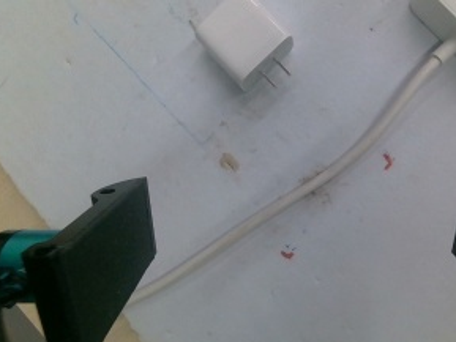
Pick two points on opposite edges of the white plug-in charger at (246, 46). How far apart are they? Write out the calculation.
Actual size ≈ 4.4 cm
Edges: (224, 66), (274, 21)
Size in pixels = √((274 − 224)² + (66 − 21)²) = 67 px
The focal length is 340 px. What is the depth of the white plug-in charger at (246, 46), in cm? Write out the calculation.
Distance = focal length × actual size / size in pixels = 340 × 4.4 / 67 = 22.3 cm
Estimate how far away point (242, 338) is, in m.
0.25
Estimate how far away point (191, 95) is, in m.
0.25
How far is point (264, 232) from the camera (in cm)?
24.7
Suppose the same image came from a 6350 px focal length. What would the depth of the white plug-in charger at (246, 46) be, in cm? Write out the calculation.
Distance = focal length × actual size / size in pixels = 6350 × 4.4 / 67 = 417.0 cm
